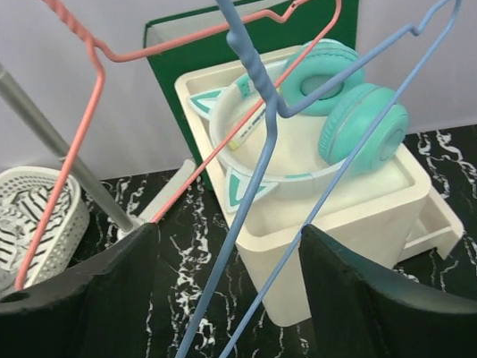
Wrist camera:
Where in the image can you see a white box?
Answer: column 351, row 227
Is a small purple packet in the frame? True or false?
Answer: false
